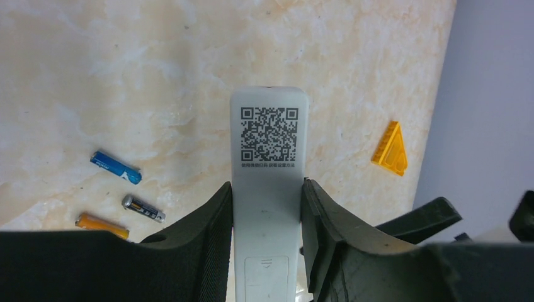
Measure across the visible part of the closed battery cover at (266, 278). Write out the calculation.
Real span ≈ 2.4 cm
Edge pixels: (244, 278), (288, 278)
Span in the image = 288 - 244 = 44 px
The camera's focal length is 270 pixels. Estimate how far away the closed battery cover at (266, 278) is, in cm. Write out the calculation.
Depth = focal length * real span / span in the image = 270 * 2.4 / 44 = 14.7 cm
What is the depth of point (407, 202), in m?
0.690
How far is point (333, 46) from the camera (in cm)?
38.6
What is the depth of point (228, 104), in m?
0.295
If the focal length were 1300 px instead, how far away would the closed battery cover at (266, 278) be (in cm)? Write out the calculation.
Depth = focal length * real span / span in the image = 1300 * 2.4 / 44 = 70.9 cm
